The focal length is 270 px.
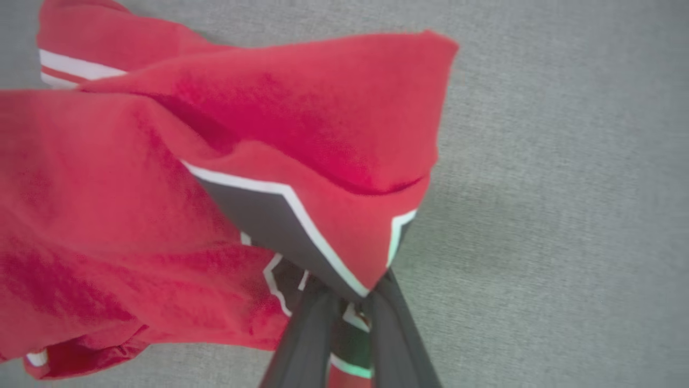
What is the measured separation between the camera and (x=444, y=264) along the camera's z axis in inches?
5.94

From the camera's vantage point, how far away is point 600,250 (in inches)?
6.07

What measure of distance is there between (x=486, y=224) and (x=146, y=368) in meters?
0.215

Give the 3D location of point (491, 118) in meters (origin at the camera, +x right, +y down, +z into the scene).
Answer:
(0.088, -0.045, 0.157)

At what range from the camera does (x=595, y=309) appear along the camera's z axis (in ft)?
0.498

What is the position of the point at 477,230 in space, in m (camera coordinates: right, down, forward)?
(0.077, 0.020, 0.152)

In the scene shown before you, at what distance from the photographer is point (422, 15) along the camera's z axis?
161 millimetres

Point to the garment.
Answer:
(161, 189)

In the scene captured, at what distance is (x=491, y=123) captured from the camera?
15.7 centimetres

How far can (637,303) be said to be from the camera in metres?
0.153

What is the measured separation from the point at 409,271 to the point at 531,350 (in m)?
0.085

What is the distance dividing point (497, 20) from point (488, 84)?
0.045 m

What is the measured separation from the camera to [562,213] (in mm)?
155

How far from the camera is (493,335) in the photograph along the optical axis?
0.151m

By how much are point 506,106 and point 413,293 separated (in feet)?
0.406
